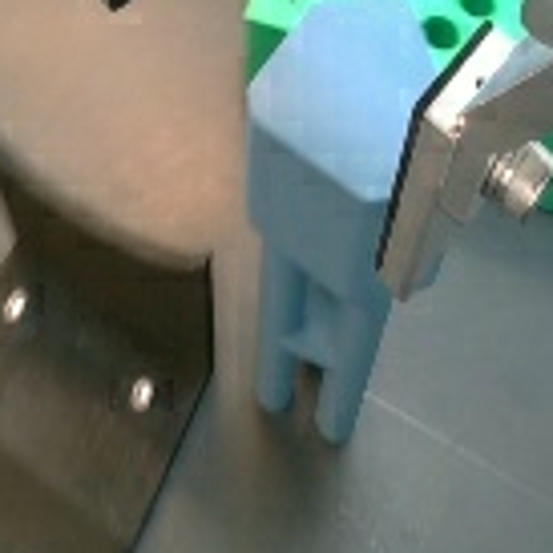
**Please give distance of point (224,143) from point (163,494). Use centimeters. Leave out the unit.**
16.0

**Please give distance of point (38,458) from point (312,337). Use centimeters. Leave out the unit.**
13.2

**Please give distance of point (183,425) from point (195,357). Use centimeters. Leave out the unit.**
2.6

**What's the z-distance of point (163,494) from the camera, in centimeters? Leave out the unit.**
28.6

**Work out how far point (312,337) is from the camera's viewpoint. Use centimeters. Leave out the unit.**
25.9

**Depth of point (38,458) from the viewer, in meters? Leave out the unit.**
0.281

